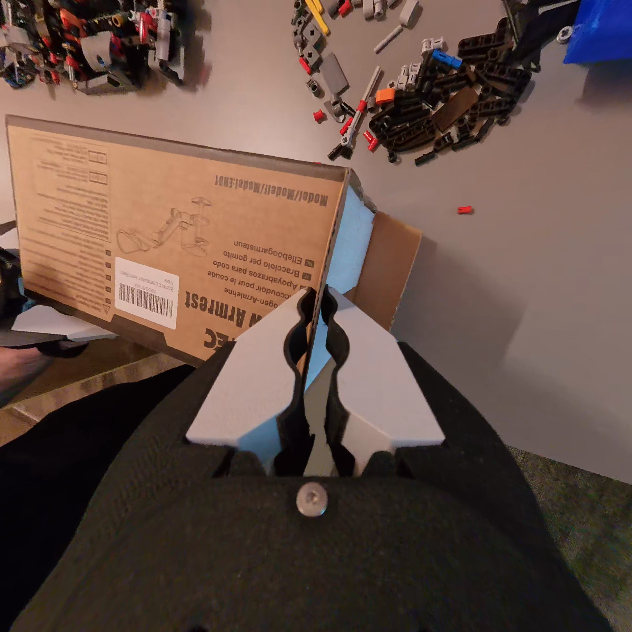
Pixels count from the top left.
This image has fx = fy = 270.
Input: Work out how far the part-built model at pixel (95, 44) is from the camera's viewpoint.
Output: 270 millimeters
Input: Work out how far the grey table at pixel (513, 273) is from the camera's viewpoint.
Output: 222 millimeters
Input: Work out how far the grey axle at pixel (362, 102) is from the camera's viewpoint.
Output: 231 millimeters
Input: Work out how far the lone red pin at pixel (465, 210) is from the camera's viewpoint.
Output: 221 millimeters
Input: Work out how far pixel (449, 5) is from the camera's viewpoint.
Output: 203 millimeters
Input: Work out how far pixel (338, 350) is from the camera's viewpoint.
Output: 102 millimeters
